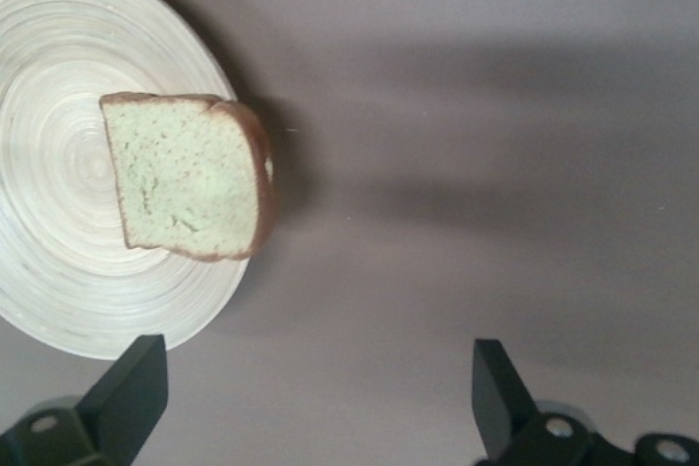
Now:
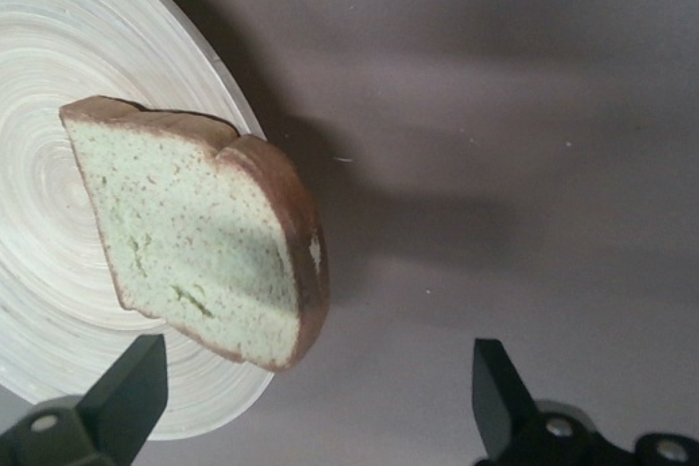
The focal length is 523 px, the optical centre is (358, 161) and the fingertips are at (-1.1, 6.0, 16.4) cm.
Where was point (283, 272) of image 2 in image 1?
[249, 180]
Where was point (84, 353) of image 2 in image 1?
[88, 298]
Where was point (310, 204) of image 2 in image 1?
[267, 136]
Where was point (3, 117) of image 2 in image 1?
[48, 112]
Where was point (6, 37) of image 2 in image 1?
[63, 53]
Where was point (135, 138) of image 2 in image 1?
[155, 107]
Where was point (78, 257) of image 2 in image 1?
[92, 219]
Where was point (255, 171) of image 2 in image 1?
[234, 114]
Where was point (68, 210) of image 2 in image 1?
[88, 181]
